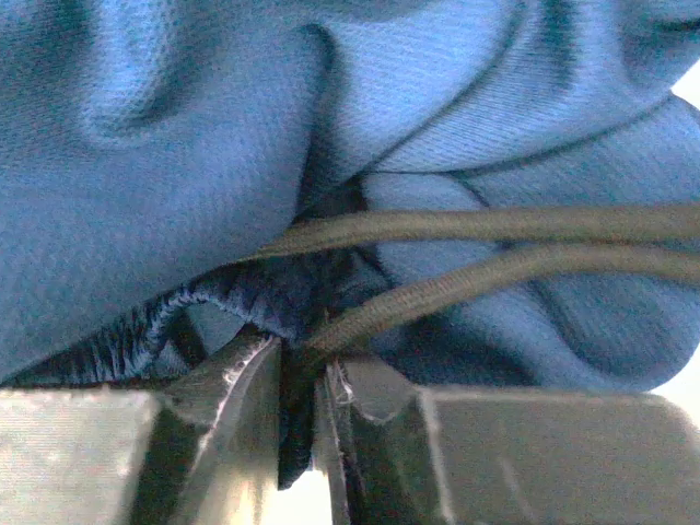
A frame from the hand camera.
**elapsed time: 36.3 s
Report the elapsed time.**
36.3 s

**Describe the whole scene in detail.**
A close-up view shows bunched blue textured fabric filling most of the frame, with a dark olive-brown cord running across it from the right. Two worn gripper fingers sit at the bottom edge, close together around part of the cord and some dark material. A bright white background shows at the right edge and in the gap at the bottom.

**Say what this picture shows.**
It shows a gripper up close against crumpled blue fabric with a dark olive-brown cord.

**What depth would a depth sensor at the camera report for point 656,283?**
11.7 centimetres.

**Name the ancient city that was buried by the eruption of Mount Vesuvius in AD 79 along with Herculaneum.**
Pompeii

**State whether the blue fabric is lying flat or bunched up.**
Bunched up in folds

